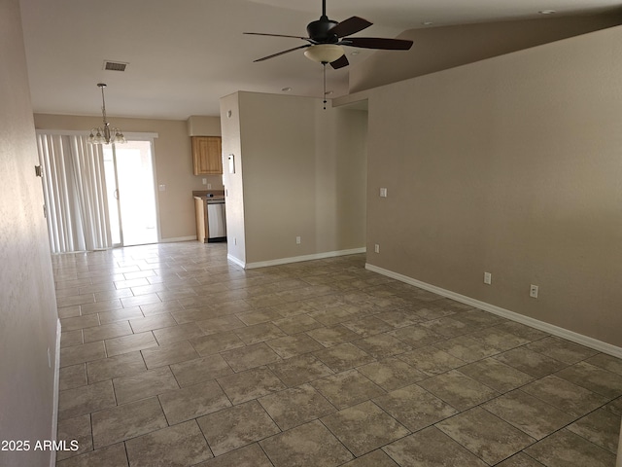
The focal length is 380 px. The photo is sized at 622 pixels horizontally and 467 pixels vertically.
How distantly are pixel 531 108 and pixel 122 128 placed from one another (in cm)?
753

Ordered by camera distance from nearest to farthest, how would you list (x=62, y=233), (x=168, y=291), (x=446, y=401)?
(x=446, y=401) → (x=168, y=291) → (x=62, y=233)

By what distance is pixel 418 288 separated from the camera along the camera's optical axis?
4902 mm

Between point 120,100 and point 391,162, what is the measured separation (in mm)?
4835

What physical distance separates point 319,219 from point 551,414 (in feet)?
15.1

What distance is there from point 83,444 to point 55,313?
1.82m

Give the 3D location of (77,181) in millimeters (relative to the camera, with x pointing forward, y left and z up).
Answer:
(7664, 4663, 1037)

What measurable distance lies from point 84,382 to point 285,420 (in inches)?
61.9

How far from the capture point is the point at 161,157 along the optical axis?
8438 mm

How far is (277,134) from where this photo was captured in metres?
6.01

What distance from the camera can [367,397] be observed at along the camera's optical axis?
8.49ft

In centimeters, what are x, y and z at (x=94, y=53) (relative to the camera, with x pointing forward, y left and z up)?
(438, 246, 205)

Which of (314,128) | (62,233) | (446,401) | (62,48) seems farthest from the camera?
(62,233)

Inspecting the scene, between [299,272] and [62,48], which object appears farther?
[299,272]

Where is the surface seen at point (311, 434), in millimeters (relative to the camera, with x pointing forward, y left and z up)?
(2234, -3, -1167)

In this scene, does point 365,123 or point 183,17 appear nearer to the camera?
point 183,17

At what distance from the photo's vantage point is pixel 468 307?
13.8 ft

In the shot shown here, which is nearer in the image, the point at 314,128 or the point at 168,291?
the point at 168,291

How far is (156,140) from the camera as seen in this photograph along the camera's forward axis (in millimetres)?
8352

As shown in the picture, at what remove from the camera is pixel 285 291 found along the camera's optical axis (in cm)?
489

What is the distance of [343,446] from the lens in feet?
7.02

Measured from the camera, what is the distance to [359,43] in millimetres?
3025

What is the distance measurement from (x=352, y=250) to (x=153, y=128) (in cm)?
506
